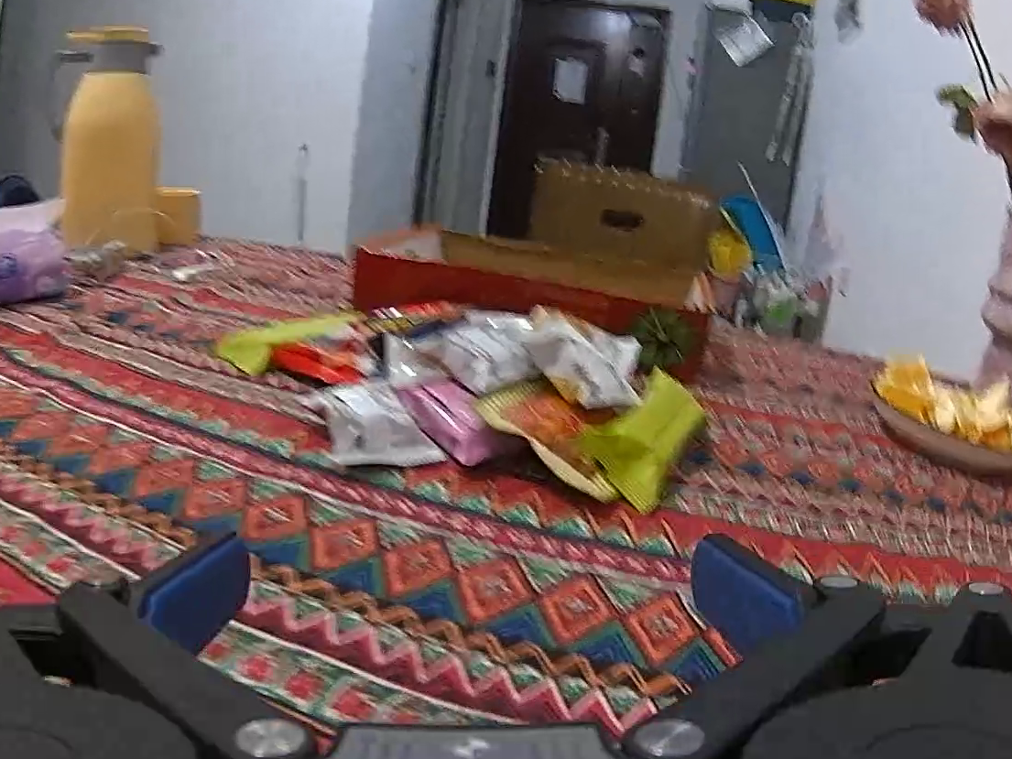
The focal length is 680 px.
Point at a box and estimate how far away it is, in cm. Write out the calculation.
Pixel: (417, 265)
Edge pixels: (355, 250), (708, 327)
Size in pixels = sqrt((708 - 355)^2 + (327 - 250)^2) = 361 px
Physical size: about 32.7 cm
Depth = focal length * physical size / size in pixels = 680 * 32.7 / 361 = 61.6 cm
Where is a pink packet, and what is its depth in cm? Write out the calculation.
Pixel: (442, 409)
Edge pixels: (437, 443), (475, 402)
Size in pixels = sqrt((475 - 437)^2 + (443 - 402)^2) = 56 px
Physical size: about 3.4 cm
Depth = focal length * physical size / size in pixels = 680 * 3.4 / 56 = 41.3 cm
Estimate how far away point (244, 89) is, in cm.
302.1
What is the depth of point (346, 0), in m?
2.77
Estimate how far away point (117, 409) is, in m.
0.40
